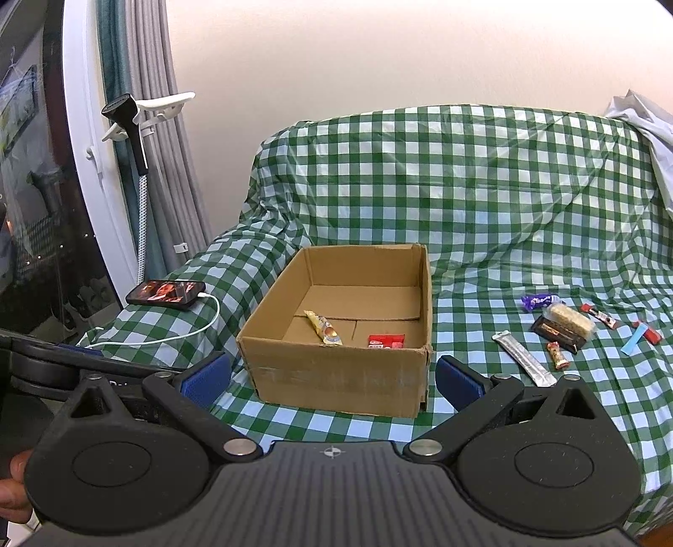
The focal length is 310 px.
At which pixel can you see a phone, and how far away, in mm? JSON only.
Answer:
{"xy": [166, 293], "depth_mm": 513}

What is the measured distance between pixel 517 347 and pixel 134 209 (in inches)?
45.28

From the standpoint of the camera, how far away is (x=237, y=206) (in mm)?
1141

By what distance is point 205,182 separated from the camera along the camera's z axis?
44.57 inches

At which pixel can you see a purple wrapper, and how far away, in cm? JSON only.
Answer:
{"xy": [537, 300], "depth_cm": 57.3}

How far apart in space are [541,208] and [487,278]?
236 millimetres

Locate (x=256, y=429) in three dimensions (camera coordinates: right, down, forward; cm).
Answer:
(-11.9, 23.0, 44.1)

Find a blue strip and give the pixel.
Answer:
(634, 342)

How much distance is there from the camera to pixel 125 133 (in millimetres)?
726

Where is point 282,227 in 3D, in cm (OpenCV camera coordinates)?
(-13.7, -14.5, 83.7)

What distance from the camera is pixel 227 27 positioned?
80.0 centimetres

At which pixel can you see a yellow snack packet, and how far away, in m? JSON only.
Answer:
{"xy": [324, 328], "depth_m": 0.570}

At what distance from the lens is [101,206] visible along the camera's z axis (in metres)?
0.94

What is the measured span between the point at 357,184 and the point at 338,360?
53.0 cm

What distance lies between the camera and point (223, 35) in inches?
32.22

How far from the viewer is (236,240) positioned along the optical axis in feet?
2.42

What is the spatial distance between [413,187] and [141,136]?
2.601 feet

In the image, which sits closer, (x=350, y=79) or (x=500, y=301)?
(x=500, y=301)

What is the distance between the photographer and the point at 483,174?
0.69 meters

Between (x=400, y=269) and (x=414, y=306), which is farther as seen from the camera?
(x=400, y=269)

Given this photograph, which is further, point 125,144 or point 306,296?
point 125,144

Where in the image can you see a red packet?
(386,341)

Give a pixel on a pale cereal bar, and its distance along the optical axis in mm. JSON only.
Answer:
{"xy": [570, 319], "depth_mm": 498}
